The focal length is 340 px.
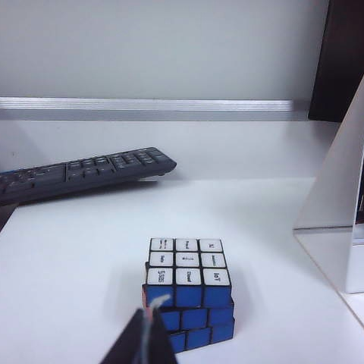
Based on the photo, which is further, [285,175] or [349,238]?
[285,175]

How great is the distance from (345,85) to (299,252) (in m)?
0.308

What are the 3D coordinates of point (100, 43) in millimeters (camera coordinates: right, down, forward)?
(-129, -218, 546)

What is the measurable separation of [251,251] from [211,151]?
265 mm

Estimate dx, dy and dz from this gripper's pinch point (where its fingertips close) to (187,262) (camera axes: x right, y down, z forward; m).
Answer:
(0.013, 0.020, 0.155)

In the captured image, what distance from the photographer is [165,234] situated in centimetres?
38.3

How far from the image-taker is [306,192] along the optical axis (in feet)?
1.650

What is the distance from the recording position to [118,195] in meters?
0.472

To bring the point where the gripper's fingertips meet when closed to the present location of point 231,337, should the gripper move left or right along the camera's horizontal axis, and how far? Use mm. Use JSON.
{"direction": "right", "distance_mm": 45}

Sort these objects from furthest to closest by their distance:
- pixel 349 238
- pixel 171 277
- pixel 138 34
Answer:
pixel 138 34 > pixel 349 238 > pixel 171 277

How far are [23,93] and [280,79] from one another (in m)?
0.429

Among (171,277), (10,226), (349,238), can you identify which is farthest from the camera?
(10,226)

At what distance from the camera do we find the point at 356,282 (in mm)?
297

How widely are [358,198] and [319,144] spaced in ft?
1.160

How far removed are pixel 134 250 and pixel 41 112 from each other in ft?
1.039

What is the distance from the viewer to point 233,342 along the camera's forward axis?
0.250 m

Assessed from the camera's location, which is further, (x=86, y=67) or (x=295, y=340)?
(x=86, y=67)

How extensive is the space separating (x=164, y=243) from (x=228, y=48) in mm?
414

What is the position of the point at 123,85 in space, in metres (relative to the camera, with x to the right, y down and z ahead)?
(-0.097, -0.161, 0.575)

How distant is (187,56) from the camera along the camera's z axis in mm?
569

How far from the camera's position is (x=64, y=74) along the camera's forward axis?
1.825ft

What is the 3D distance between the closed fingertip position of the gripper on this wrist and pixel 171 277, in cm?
14.1

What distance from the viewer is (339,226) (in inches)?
12.06

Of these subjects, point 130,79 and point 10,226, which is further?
point 130,79

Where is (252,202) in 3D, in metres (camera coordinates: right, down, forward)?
(0.095, 0.028, 0.467)

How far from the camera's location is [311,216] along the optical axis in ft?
1.159

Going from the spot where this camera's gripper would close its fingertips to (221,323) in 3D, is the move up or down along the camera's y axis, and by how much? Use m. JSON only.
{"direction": "down", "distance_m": 0.062}
